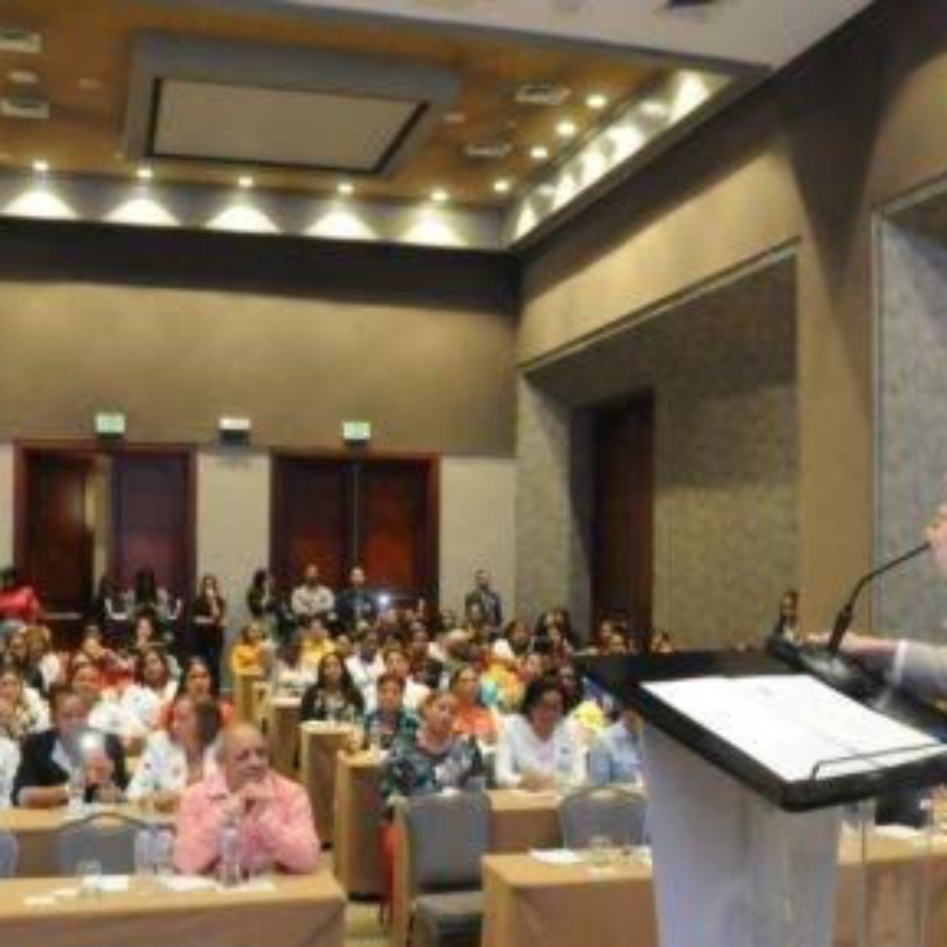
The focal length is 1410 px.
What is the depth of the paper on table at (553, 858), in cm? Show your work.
Opposite edges: (532, 857), (582, 857)
True size ≈ 16.2 cm
Apparent size = 582 - 532 = 50 px
Distance = focal length · true size / apparent size = 1410 · 16.2 / 50 = 456.8 cm
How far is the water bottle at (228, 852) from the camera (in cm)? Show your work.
Opposite edges: (233, 820), (228, 885)
True size ≈ 19.0 cm
Apparent size = √((233 - 228)² + (885 - 820)²) = 65 px
Distance = focal length · true size / apparent size = 1410 · 19.0 / 65 = 412.2 cm
